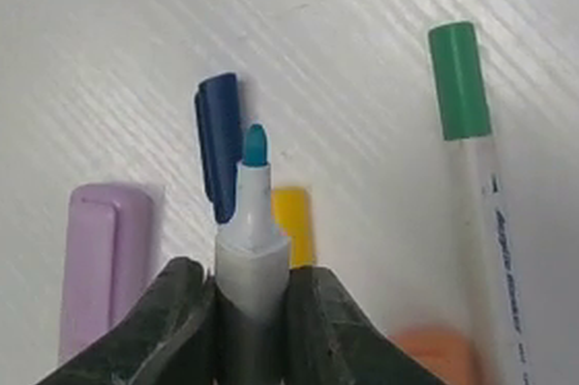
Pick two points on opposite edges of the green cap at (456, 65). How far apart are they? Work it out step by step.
True size ≈ 3.1 cm
Opposite edges: (450, 23), (468, 138)
Size in the image = sqrt((468 - 450)^2 + (138 - 23)^2) = 116 px
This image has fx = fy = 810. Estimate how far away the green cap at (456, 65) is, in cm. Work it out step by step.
Depth = focal length * true size / size in the image = 810 * 3.1 / 116 = 21.6 cm
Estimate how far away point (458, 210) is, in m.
0.221
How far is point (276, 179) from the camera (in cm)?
23.4
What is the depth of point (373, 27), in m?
0.225
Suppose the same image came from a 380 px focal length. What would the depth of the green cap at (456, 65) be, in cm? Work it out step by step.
Depth = focal length * true size / size in the image = 380 * 3.1 / 116 = 10.2 cm
